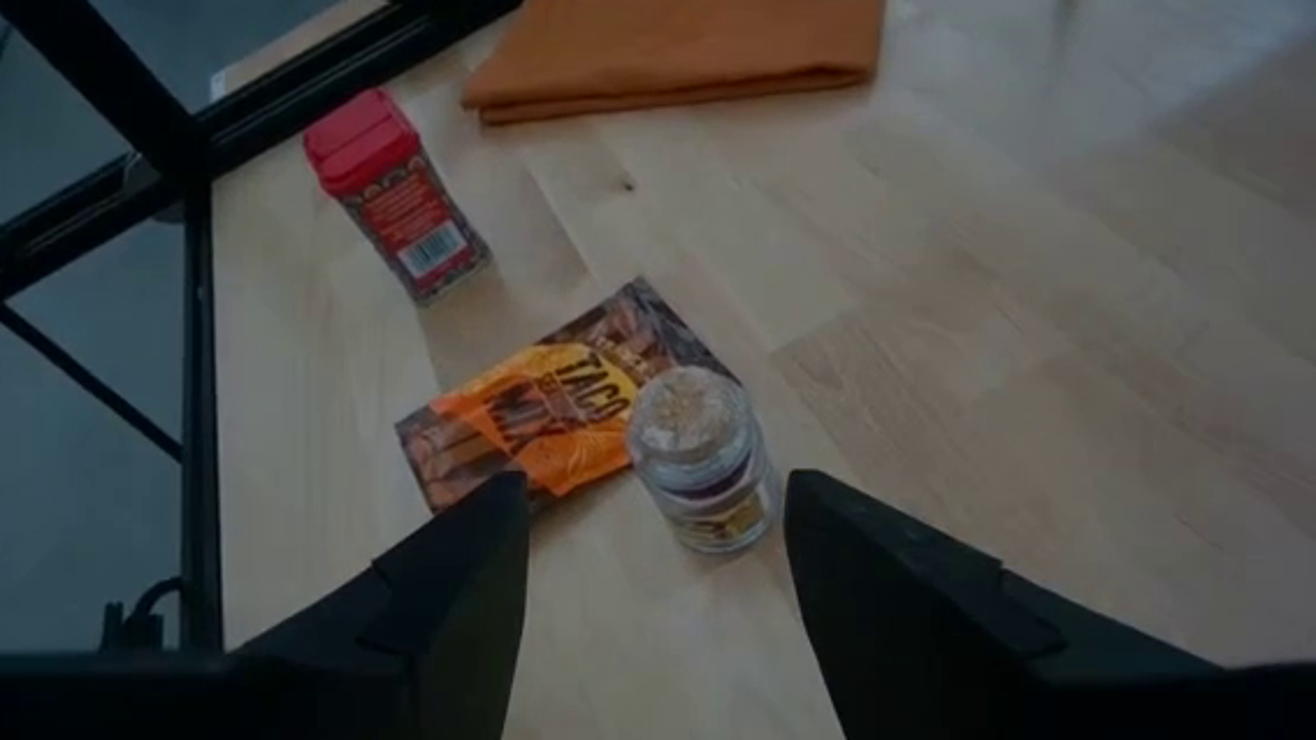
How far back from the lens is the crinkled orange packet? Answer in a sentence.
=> The camera is 0.294 metres from the crinkled orange packet.
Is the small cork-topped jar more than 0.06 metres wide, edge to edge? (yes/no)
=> No.
